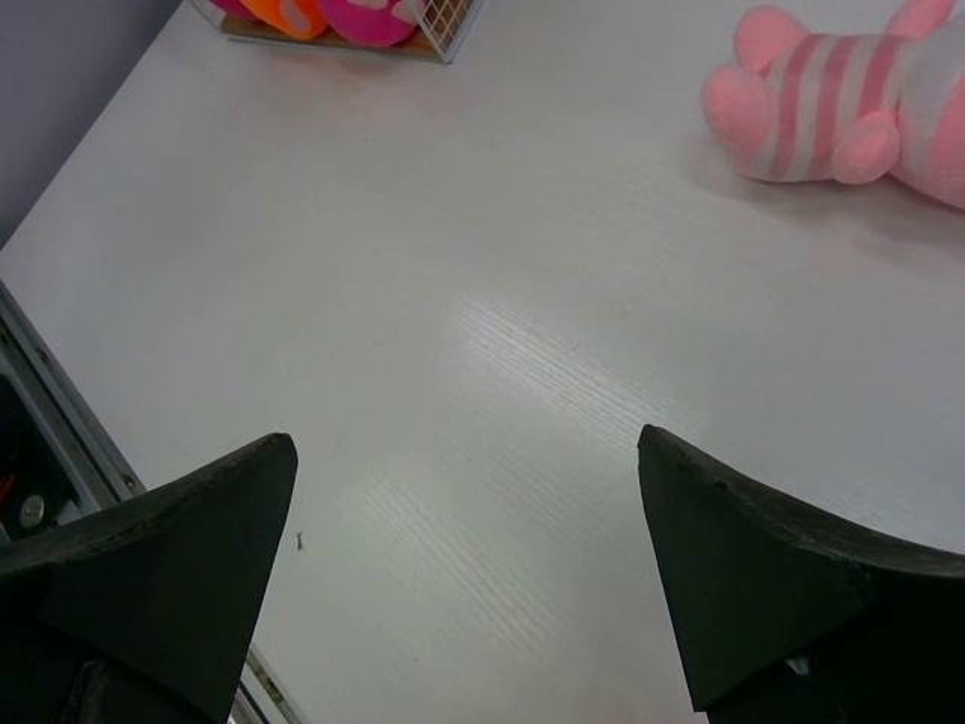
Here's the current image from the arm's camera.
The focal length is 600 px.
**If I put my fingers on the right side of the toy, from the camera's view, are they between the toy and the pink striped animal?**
yes

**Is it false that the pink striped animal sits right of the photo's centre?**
no

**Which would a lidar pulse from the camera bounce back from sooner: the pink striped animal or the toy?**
the pink striped animal

